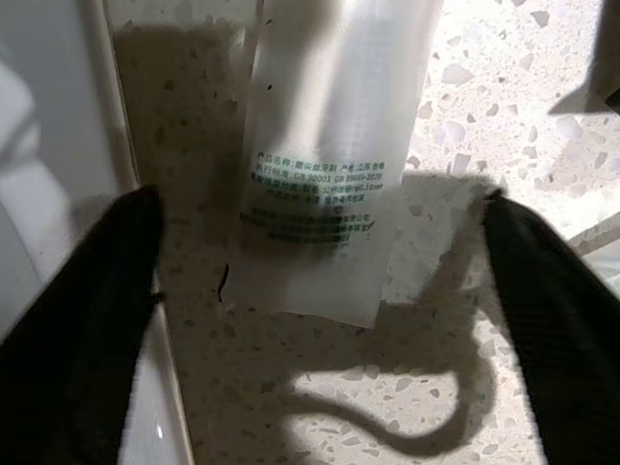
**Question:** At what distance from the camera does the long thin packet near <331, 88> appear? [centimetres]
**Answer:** 10.4 centimetres.

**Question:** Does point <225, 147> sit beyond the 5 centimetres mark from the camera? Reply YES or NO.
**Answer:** YES.

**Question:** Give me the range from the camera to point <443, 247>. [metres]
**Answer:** 0.137 metres.

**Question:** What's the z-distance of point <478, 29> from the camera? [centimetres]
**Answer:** 11.5 centimetres.

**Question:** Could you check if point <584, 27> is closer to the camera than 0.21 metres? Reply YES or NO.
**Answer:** YES.

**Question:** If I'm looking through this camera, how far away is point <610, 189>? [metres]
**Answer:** 0.131 metres.

